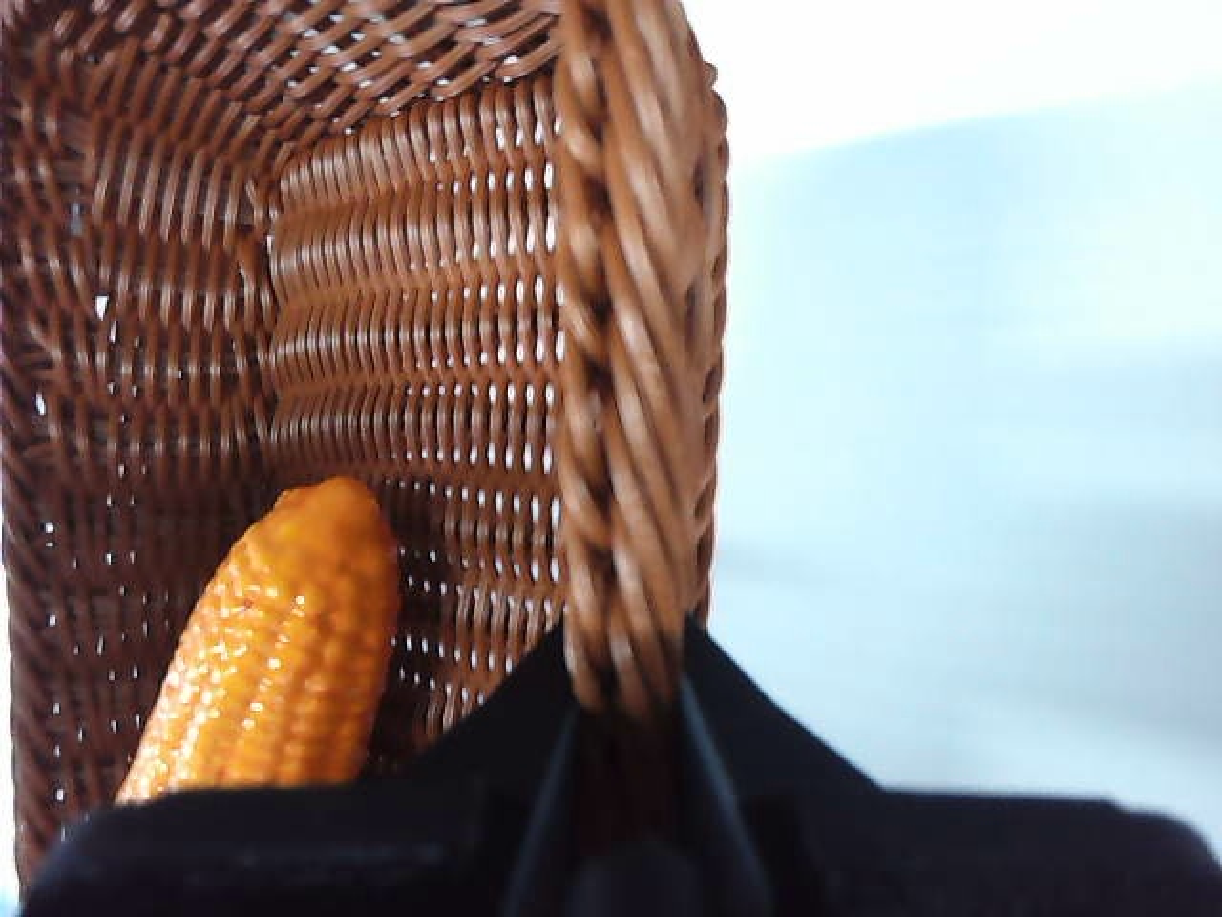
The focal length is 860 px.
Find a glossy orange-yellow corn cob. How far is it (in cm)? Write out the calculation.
Position in the image: (277, 652)
Edge pixels: (189, 622), (378, 698)
Apparent size = √((378 − 189)² + (698 − 622)²) = 204 px
Actual size ≈ 4.4 cm
Distance = focal length × actual size ÷ apparent size = 860 × 4.4 ÷ 204 = 18.5 cm
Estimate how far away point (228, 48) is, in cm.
21.1
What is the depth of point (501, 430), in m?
0.195
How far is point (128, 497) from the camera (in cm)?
22.9
